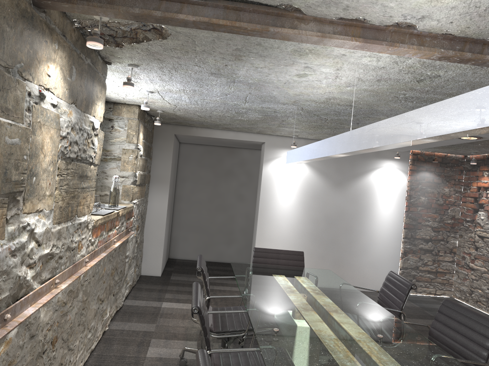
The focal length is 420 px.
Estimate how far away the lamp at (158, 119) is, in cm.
479.7
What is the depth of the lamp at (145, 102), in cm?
375.9
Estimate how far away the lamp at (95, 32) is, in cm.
198.9
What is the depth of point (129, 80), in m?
2.854
